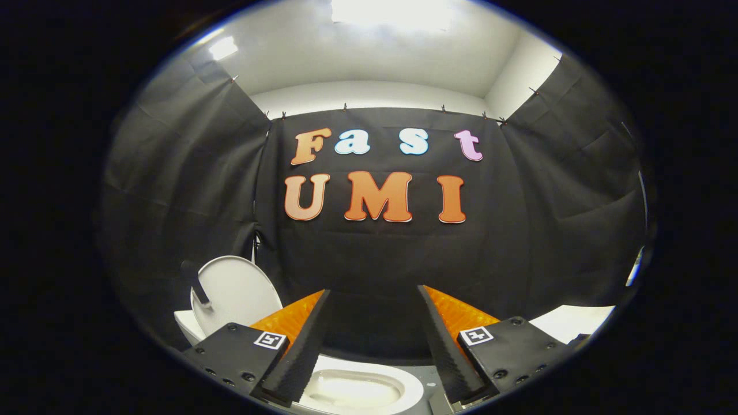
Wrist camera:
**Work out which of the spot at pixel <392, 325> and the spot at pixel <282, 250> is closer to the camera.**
spot at pixel <392, 325>

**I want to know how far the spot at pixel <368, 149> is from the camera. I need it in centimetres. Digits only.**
115.1

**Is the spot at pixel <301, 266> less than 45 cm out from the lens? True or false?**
false

